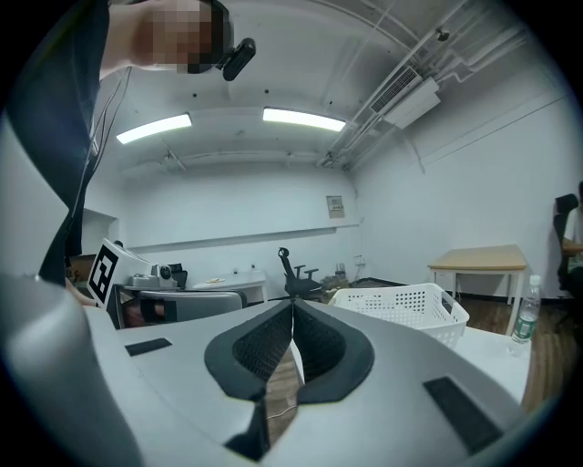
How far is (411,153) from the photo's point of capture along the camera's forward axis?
180.5cm

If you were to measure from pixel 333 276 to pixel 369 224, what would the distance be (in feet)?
4.910

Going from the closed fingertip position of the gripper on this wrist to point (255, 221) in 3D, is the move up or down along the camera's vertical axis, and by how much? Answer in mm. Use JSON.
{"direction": "up", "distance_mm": 295}

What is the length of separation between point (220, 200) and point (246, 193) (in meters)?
0.544

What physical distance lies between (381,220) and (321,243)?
1444 mm

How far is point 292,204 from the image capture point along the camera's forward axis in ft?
9.768

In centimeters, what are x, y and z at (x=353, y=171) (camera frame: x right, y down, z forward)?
(163.5, -165.6, 333.5)

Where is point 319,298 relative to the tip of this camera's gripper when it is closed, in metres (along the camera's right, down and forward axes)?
(0.537, 1.251, 2.465)

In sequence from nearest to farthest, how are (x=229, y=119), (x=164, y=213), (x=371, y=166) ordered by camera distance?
(x=229, y=119) → (x=164, y=213) → (x=371, y=166)

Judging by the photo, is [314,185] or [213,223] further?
[314,185]

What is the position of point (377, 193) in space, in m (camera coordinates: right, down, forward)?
(1.888, -0.872, 2.734)

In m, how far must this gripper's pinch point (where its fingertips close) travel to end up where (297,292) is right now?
2.290

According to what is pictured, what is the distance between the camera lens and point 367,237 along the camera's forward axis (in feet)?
10.344

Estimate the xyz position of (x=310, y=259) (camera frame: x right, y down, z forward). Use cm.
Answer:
(38.4, 57.7, 297.3)

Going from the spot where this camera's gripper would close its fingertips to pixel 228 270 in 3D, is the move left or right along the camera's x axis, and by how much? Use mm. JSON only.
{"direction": "left", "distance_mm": 1280}

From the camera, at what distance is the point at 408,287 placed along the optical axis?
1.237 ft

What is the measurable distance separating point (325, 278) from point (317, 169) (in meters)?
2.626

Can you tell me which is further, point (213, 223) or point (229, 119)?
point (213, 223)

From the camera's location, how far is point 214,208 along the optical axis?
101.26 inches

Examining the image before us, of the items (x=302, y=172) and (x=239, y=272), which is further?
(x=302, y=172)

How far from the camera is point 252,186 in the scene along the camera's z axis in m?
2.807

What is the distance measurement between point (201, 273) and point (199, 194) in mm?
1611

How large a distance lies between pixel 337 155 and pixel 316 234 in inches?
75.13

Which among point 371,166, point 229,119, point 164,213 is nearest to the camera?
point 229,119

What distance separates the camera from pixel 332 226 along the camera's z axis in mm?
3144

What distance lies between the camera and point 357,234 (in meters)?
3.305

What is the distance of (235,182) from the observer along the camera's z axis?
8.942 feet
